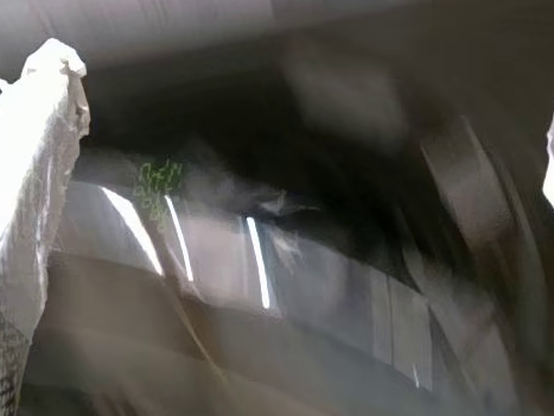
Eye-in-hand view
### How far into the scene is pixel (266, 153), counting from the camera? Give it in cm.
46.9 centimeters

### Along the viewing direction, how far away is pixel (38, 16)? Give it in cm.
37.4 centimeters

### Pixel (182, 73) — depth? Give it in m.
0.419 meters

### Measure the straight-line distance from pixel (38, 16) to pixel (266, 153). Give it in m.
0.160 meters

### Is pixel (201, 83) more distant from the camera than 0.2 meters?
Yes

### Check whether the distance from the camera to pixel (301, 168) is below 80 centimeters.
Yes

